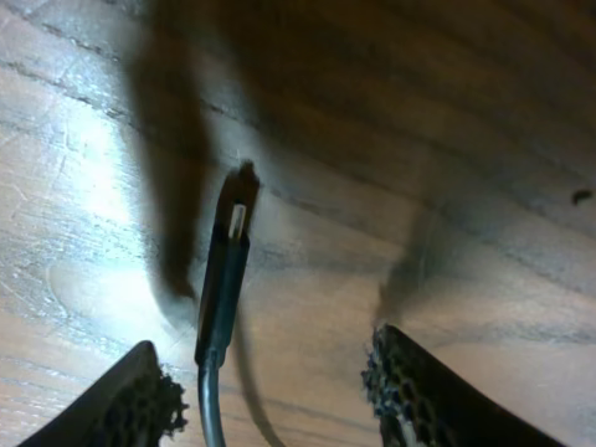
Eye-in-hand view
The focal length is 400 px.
[request] Tell me if pixel (504, 347) is beyond 0.17 m from the camera. Write 1 for yes and 0 for no.
[reply] 0
[request] Any idea how far pixel (239, 203) is from pixel (243, 134) (m)?
[reply] Roughly 0.015 m.
[request] How much distance separates the camera from pixel (364, 330) (m)?
[reply] Roughly 0.112 m.
[request] I'd like the distance from the camera to pixel (68, 181). Measure in m.
[reply] Roughly 0.074 m.
[request] Could you work out the distance between pixel (582, 365) and pixel (504, 347) (m)?
[reply] Roughly 0.030 m.
[request] How far into the scene is pixel (582, 365), counting from the camera (m)?
[reply] Roughly 0.132 m.
[request] Tell me the distance between pixel (232, 353) and pixel (68, 181). Measure in m.
[reply] Roughly 0.066 m.
